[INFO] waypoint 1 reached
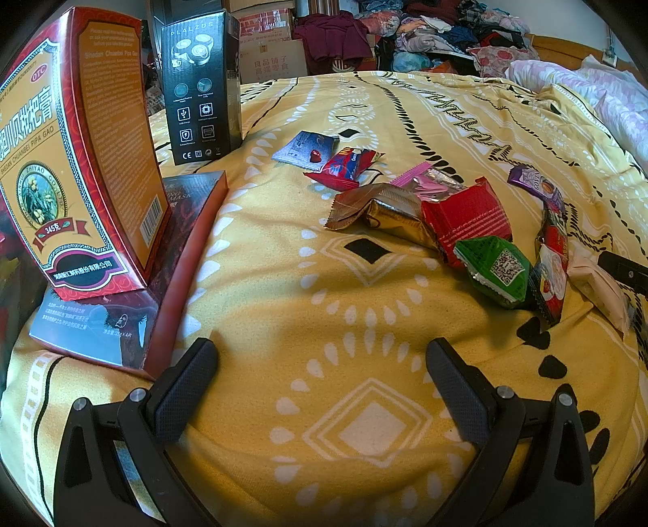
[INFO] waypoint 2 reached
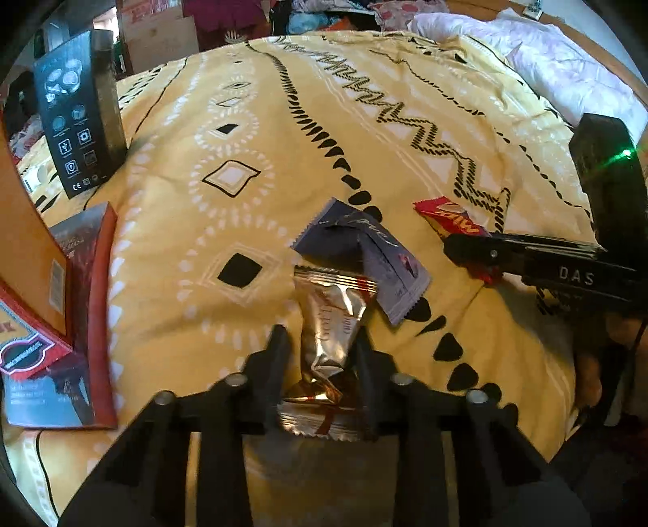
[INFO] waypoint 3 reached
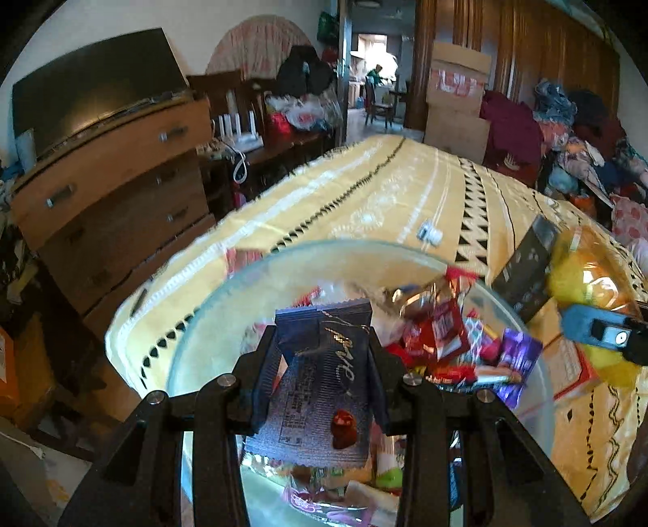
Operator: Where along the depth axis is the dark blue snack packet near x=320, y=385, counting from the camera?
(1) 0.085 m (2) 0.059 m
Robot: 1
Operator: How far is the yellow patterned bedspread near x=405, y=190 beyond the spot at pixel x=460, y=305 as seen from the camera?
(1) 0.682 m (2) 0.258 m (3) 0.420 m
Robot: 3
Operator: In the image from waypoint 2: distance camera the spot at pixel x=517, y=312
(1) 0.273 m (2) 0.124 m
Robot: 2
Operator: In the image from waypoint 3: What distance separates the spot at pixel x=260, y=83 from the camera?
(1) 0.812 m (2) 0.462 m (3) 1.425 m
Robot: 3
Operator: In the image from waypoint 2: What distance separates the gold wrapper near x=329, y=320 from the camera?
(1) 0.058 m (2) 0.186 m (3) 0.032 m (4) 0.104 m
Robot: 4
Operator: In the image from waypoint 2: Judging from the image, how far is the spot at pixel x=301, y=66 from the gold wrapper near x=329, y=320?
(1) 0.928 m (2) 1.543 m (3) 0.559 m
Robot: 3
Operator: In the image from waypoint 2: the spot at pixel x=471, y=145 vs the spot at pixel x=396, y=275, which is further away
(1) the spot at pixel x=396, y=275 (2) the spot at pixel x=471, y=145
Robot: 2
